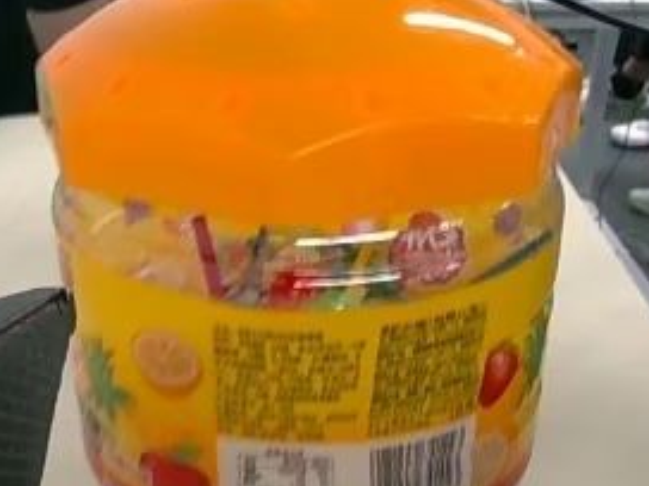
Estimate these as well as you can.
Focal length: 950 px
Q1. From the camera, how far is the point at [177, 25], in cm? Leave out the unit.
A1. 19.8

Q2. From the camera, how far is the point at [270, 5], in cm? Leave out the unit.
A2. 20.0

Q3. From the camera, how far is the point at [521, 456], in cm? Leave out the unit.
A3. 24.7

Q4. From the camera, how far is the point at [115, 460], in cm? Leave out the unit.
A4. 23.7

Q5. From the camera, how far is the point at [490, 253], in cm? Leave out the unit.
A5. 20.4

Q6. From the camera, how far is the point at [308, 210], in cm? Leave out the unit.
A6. 18.5

